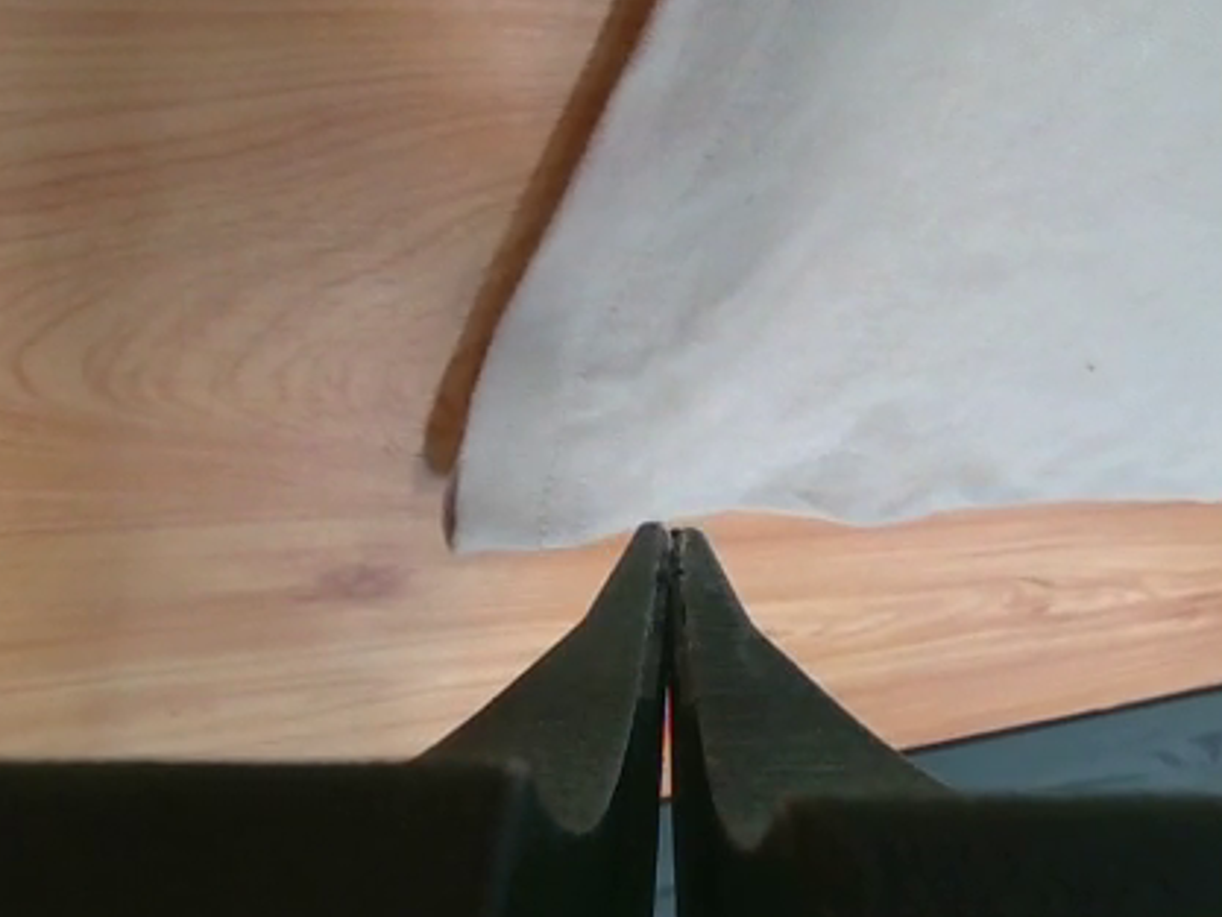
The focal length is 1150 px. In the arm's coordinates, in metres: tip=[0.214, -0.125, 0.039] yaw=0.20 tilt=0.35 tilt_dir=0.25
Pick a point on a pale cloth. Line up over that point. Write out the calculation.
Pale cloth: at (1103, 115)
Spot straight below the gripper: (591, 375)
Error right in the picture ~ 0.079 m
Error up in the picture ~ 0.029 m
Picture right, in the arm's axes = (cos(yaw), sin(yaw)) = (cos(0.20), sin(0.20)) = (0.980, 0.199)
Picture up, in the arm's axes = (-sin(yaw), cos(yaw)) = (-0.199, 0.980)
Move = error right * picture right + error up * picture up = 0.079 * (0.980, 0.199) + 0.029 * (-0.199, 0.980) = (0.072, 0.044) m
New position = tip + move = (0.214, -0.125) + (0.072, 0.044) = (0.286, -0.081) m
Length of the move = sqrt(0.072**2 + 0.044**2) = 0.084 m
Lined up already (within 0.02 m)? 0.084 >= 0.02, so no
